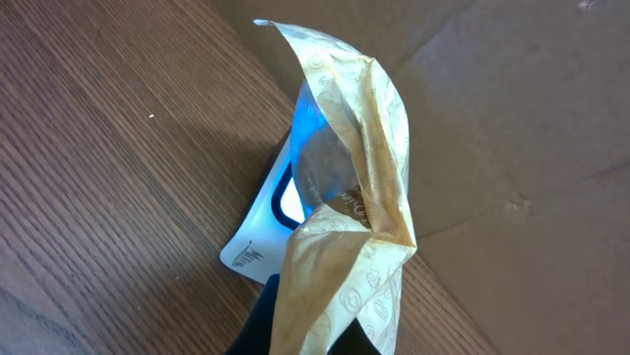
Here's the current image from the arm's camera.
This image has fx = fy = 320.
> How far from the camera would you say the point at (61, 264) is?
0.191 m.
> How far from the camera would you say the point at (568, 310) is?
0.268 m.
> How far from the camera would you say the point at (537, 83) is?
0.205 m.
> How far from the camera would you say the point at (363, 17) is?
0.257 m.
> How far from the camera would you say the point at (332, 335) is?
0.062 m.
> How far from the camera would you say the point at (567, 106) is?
0.202 m.
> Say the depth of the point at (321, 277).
0.073 m.
